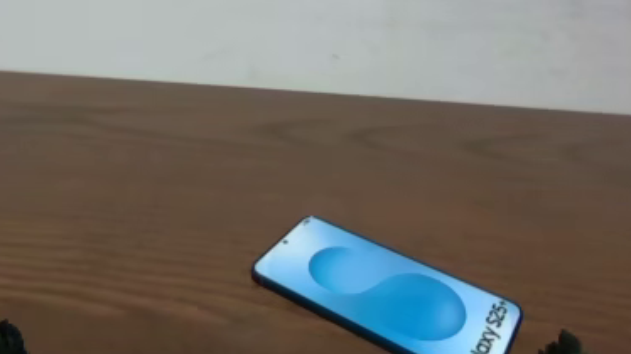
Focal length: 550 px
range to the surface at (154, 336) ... 30.4 cm
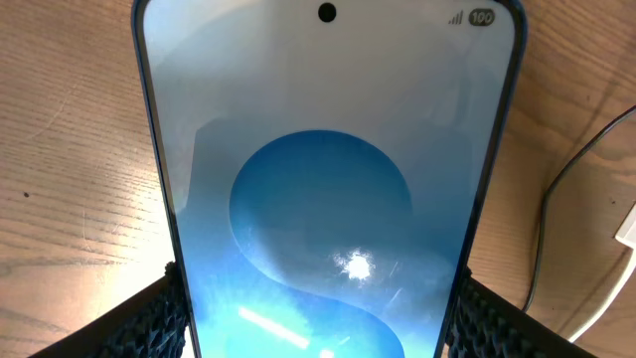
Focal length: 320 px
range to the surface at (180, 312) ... 9.5 cm
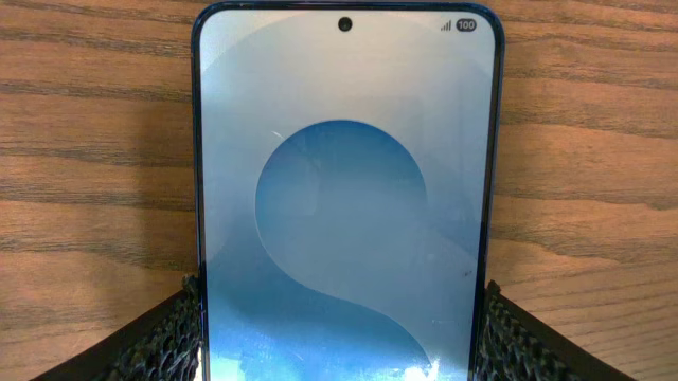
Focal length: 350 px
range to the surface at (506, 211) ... 11.4 cm
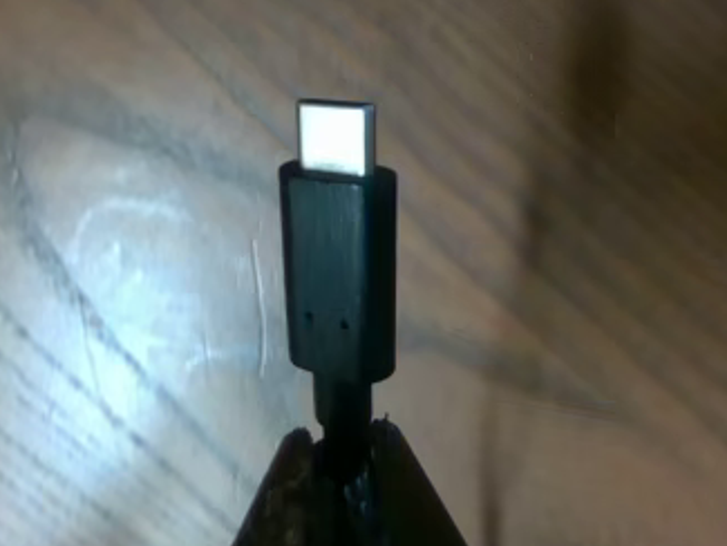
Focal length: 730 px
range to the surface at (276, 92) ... 17.9 cm
